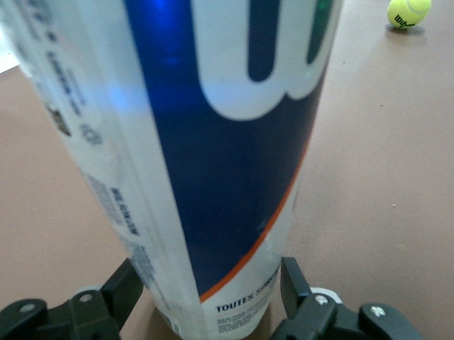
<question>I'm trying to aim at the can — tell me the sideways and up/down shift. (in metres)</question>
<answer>left: 0.000, then up: 0.086</answer>
